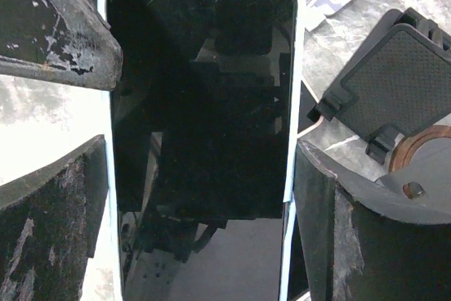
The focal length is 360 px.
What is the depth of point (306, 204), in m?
0.12
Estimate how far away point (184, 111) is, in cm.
13.5
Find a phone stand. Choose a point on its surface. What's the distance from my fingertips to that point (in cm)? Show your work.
Where the fingertips would meet: pixel (205, 147), depth ≈ 14.9 cm
Phone stand: pixel (401, 84), depth ≈ 24.8 cm
Forward = object depth − fingertip depth = 24.8 − 14.9 = 9.9 cm
Right of the fingertips ≈ 13.4 cm
Down from the fingertips ≈ -3.2 cm
Straight-line distance = √(forward² + right² + down²) = √(9.9² + 13.4² + (-3.2)²) = 17.0 cm
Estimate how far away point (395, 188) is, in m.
0.28
